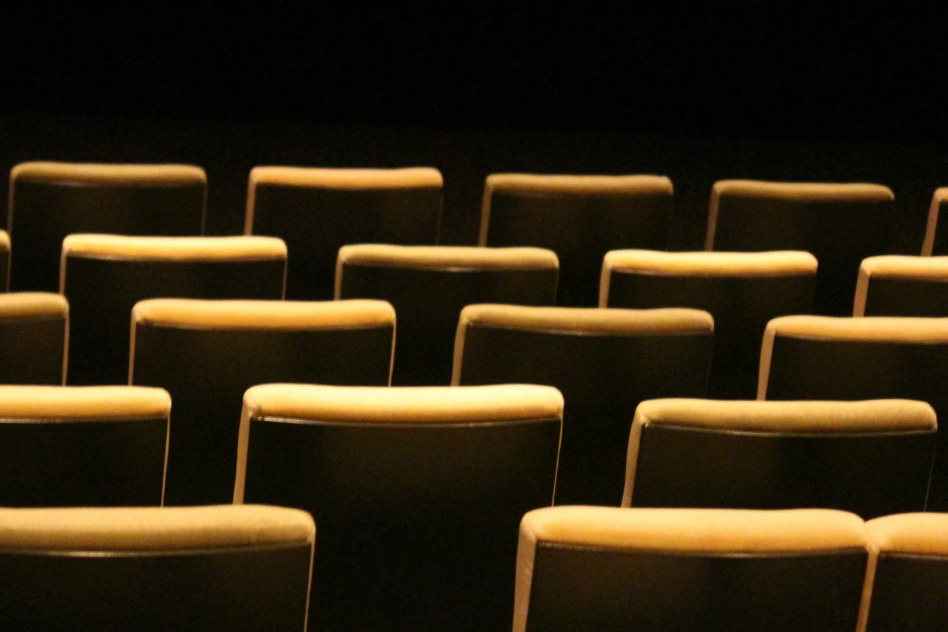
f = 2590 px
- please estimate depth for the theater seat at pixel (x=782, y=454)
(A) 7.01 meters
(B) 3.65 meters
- B
